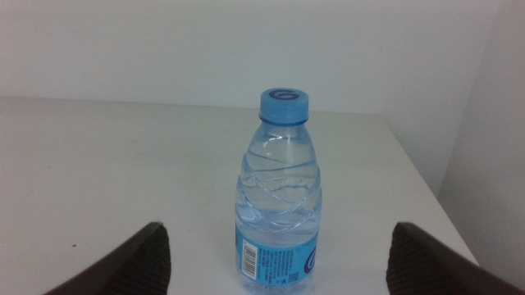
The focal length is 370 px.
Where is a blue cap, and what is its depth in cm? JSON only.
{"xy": [283, 101], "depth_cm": 22.9}
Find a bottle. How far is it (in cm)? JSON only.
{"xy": [277, 205], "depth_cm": 24.4}
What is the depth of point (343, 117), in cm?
63.1
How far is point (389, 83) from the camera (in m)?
0.62
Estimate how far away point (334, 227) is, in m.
0.37
